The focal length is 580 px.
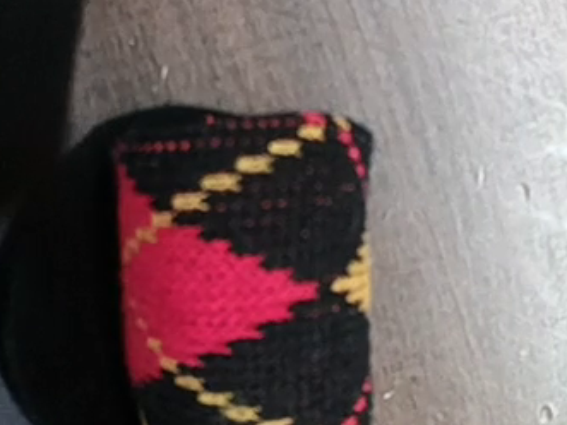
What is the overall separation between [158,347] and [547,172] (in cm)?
7.6

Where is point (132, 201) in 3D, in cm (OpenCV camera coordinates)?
(-1.8, -0.1, 6.6)

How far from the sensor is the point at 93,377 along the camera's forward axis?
83 millimetres

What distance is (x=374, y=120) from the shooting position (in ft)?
0.335

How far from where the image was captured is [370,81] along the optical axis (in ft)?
0.335

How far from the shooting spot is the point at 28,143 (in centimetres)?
10.6

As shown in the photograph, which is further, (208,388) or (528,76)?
(528,76)

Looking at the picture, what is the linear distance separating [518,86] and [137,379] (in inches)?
3.26

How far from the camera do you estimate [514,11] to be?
10.0 centimetres

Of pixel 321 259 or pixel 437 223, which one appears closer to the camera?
pixel 321 259

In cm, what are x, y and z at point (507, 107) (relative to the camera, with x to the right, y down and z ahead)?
(4.2, -1.9, 10.1)

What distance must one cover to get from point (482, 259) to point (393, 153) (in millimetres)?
25

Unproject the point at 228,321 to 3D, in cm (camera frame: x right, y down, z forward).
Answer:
(-0.6, 1.2, 6.3)

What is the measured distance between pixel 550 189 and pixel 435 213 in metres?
0.023

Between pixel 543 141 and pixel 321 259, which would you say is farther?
pixel 543 141

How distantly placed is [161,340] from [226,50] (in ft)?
0.193

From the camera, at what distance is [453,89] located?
0.332 ft

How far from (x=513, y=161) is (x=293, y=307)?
0.059 m

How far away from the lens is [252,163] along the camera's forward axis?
0.064m

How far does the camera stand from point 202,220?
63mm

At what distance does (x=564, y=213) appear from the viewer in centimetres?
10.0
